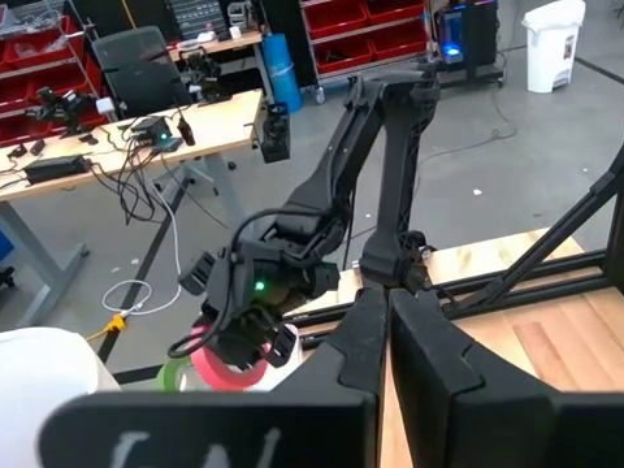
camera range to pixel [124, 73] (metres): 3.23
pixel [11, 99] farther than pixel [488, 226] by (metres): 1.62
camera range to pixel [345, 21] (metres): 4.25
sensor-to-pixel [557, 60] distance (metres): 3.26
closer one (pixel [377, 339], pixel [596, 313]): pixel [377, 339]
